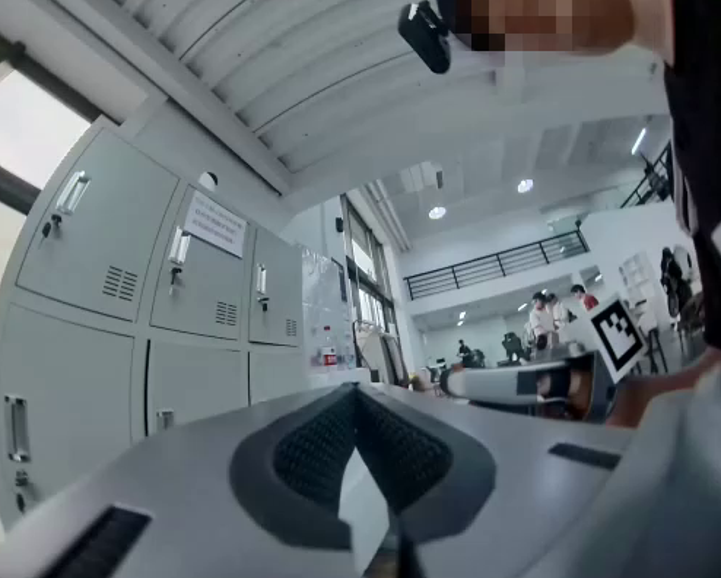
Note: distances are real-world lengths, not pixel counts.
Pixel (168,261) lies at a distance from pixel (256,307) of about 297 millimetres.
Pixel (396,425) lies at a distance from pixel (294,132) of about 1791 millimetres.
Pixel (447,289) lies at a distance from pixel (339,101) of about 4524 millimetres.
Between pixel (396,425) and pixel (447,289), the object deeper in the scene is pixel (447,289).
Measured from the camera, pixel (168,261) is 416 millimetres away.
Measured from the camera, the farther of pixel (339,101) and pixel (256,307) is pixel (339,101).
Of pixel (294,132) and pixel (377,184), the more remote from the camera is pixel (377,184).
